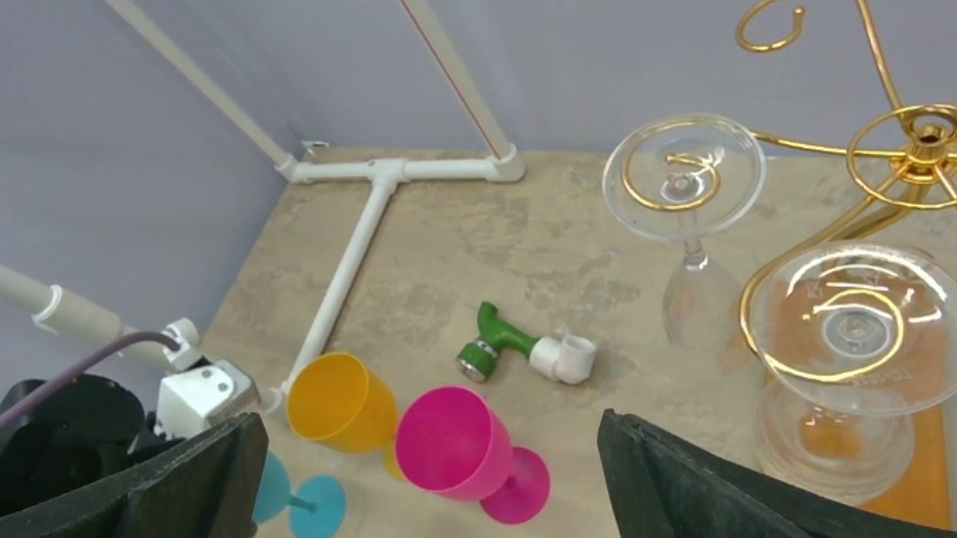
To get my fingers lined up with the yellow cup at <356, 432>, which way and how far do I move sideways?
Answer:
For the fingers to line up with the yellow cup at <356, 432>, the hand should shift 7.1 cm left.
The gold rack at <925, 164>: how far in front of the fingers, along the direction the hand points?
Answer:
The forward offset of the gold rack at <925, 164> from the gripper's fingertips along the tool axis is 13.4 cm.
Tell me whether the gold rack at <925, 164> sits left of the fingers. Write 1 for yes and 0 for no.
Answer:
0
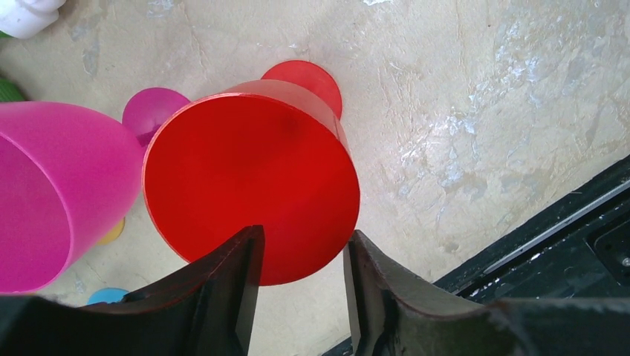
To get my fingers lined up with the pink cup at <70, 153>, which way and how far do I move sideways?
Answer:
For the fingers to line up with the pink cup at <70, 153>, the hand should shift 10.0 cm left.
The red cup at <248, 162>: how far in front of the fingers, along the direction the hand points?
Answer:
The forward offset of the red cup at <248, 162> from the gripper's fingertips along the tool axis is 3.9 cm.
Tell me whether the red cup at <248, 162> sits left of the fingers. Write 1 for yes and 0 for no.
Answer:
1
